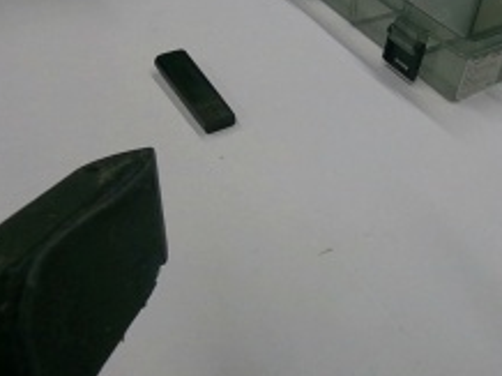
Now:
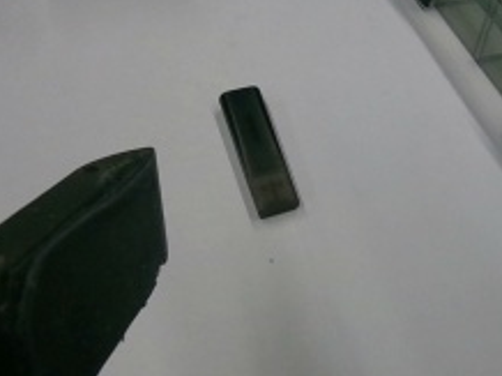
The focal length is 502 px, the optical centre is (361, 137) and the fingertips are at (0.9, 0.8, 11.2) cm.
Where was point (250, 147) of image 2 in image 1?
[186, 86]
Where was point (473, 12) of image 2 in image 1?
out of view
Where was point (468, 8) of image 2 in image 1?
out of view
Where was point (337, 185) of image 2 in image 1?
[262, 107]
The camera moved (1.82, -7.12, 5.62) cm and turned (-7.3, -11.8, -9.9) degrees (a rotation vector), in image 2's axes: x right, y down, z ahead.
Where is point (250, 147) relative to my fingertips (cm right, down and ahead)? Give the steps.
In image 1: (186, 86)
Lens distortion: small
With the camera's turn undone = (186, 86) rotated by (7.3, 11.8, 9.9) degrees = (309, 4)
Disparity in y = 4 - 147 = -143 px
Pixels from centre = 4 - 137 = -133 px
Depth = (focal length × move down - pixels from centre × move ahead) / disparity = (502 × (-7.12) - (-133) × 5.62) / (-143) = (-3574.24 - (-747.46)) / (-143) = -2826.78 / (-143) = 19.8 cm
Right of the camera = (x - centre x) × depth / focal length = (250 - 361) × 19.8 / 502 = -4.4 cm
Down from the camera = (y - centre y) × depth / focal length = (147 - 137) × 19.8 / 502 = 0.4 cm
Offset = (right, down, depth) - fingertips = (-4.4, 0.4, 19.8) - (0.9, 0.8, 11.2) = (-5.3, -0.4, 8.6) cm
Would the fingertips close on that exact spot? no
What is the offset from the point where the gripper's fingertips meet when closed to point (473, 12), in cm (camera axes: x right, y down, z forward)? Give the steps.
In image 1: out of view, so can't triangulate
Depth by eye ≈ 24.9 cm
Right of the camera = (x - centre x) × depth / focal length = (473 - 361) × 24.9 / 502 = 5.6 cm
Down from the camera = (y - centre y) × depth / focal length = (12 - 137) × 24.9 / 502 = -6.2 cm
Offset = (right, down, depth) - fingertips = (5.6, -6.2, 24.9) - (0.9, 0.8, 11.2) = (4.7, -7.0, 13.7) cm
Would the fingertips close on that exact spot? no
